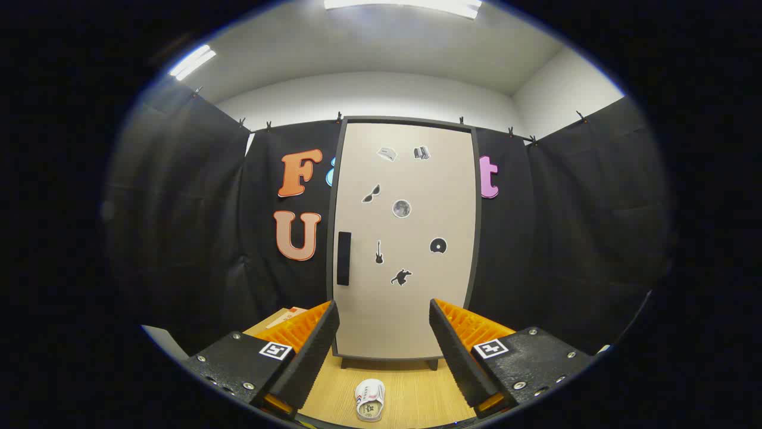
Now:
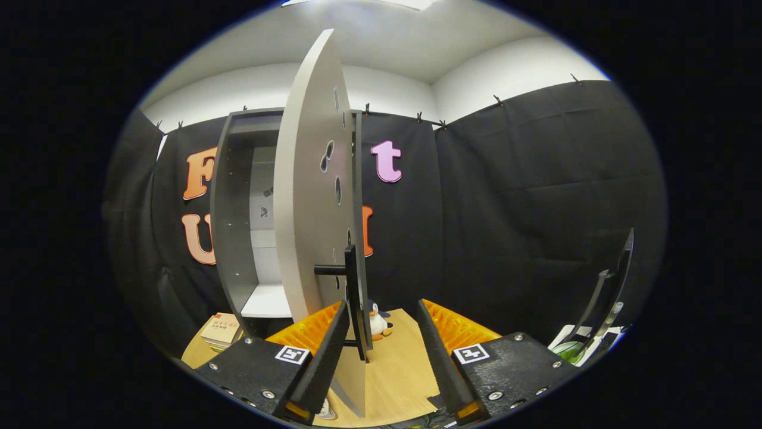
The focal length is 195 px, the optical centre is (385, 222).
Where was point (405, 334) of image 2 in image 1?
hidden
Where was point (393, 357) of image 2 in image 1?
hidden
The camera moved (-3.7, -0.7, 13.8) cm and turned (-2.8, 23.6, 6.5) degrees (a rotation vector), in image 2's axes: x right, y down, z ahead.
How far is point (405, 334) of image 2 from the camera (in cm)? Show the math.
Match in image 1: hidden, so can't triangulate
Estimated depth ≈ 70.5 cm
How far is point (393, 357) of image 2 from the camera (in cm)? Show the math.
Match in image 1: hidden, so can't triangulate
Estimated depth ≈ 55.1 cm
